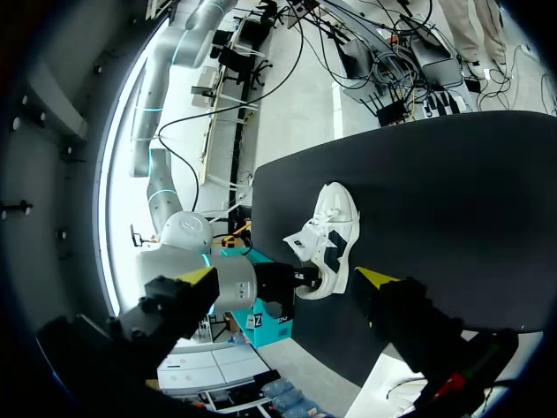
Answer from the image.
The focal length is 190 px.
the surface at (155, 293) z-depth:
0.07 meters
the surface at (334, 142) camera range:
0.47 meters
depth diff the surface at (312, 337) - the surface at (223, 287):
0.27 meters
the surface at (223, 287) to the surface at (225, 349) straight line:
3.53 meters
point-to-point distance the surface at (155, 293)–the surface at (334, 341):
0.55 meters
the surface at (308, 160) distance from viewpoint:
0.57 meters
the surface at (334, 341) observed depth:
0.43 meters
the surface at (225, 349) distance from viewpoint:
2.59 meters
